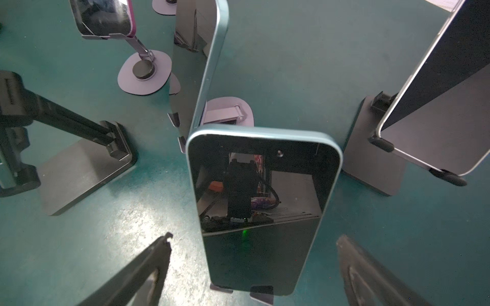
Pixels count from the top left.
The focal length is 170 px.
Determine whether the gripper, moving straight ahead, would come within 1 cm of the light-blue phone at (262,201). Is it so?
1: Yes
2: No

2: No

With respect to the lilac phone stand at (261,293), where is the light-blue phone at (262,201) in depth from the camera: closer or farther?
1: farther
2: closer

2: closer

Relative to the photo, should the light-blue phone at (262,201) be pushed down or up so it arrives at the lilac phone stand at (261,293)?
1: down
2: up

1: down

